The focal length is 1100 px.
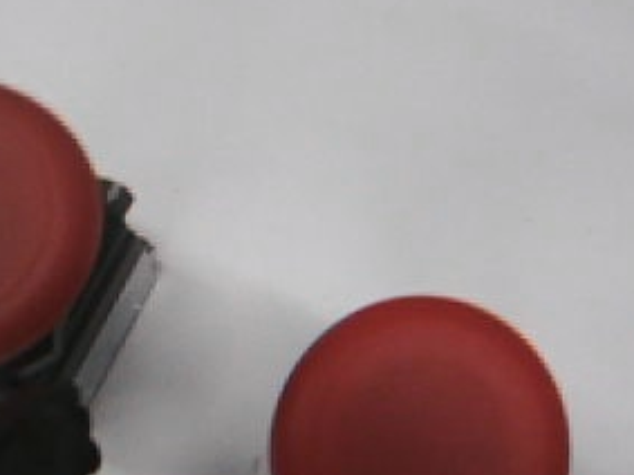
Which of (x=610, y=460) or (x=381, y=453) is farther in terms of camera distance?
(x=610, y=460)

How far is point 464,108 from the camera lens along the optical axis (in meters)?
0.23

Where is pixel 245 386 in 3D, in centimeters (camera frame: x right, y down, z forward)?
(-1.3, 2.8, 21.2)

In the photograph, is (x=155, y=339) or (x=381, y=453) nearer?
(x=381, y=453)

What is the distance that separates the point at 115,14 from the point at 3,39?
0.86 inches

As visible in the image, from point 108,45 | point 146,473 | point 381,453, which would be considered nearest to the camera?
point 381,453

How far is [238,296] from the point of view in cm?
21.6

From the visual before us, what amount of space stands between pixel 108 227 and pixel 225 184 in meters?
0.05

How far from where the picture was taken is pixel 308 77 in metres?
0.23

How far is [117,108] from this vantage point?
0.23 meters

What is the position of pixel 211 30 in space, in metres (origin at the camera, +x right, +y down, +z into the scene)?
(-0.021, -0.043, 0.230)

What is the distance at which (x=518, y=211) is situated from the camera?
222 mm

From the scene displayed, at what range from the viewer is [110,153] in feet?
0.73

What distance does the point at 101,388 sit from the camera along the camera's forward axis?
0.21 m

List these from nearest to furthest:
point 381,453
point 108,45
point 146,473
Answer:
point 381,453 < point 146,473 < point 108,45

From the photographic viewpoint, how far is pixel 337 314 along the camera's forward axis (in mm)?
216

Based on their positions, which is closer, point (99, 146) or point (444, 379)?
point (444, 379)

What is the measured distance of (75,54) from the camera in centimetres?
22.7

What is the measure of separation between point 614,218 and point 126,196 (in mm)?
101

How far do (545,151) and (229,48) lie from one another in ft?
0.23

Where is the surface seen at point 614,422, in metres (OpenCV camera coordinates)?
(0.058, 0.036, 0.212)

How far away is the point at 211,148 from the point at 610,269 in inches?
3.32

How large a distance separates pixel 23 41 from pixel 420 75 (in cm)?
8.0
